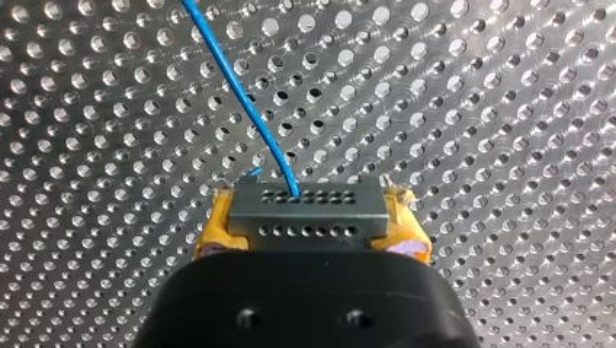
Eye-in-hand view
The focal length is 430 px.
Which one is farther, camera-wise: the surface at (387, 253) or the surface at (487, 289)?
the surface at (487, 289)
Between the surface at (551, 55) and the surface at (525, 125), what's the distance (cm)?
4.1 cm
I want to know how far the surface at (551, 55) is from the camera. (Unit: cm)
23.8 cm
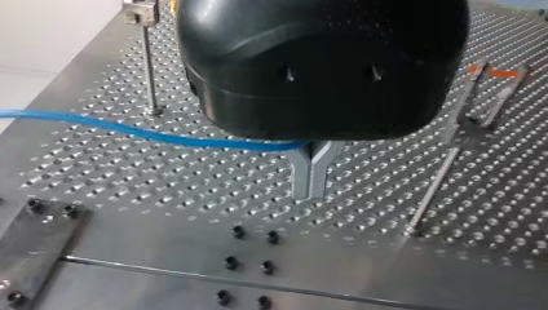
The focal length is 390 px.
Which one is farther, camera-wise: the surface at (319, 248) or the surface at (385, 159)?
the surface at (385, 159)
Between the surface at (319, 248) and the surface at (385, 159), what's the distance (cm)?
14.8 cm
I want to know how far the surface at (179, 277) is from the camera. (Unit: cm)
30.3 cm
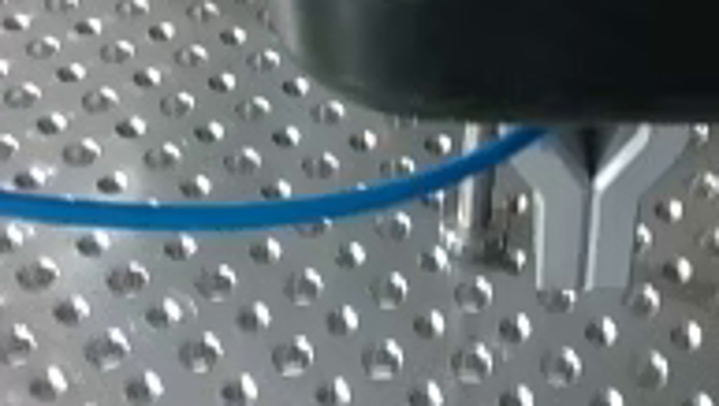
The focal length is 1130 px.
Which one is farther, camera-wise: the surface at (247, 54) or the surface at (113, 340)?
the surface at (247, 54)
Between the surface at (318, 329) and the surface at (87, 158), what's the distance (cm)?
8.3 cm
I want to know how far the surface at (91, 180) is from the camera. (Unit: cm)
29.2 cm
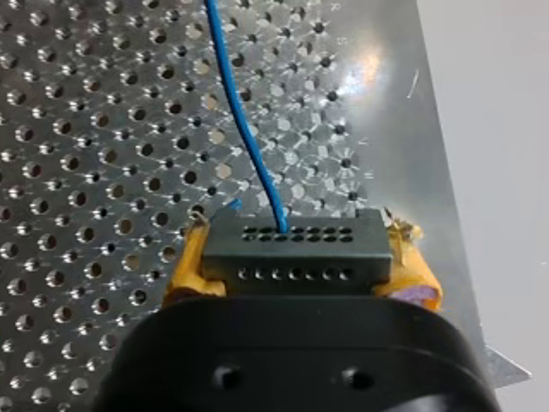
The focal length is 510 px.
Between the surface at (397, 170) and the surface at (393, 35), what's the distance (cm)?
8.1 cm
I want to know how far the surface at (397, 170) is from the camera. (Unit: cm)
30.4 cm
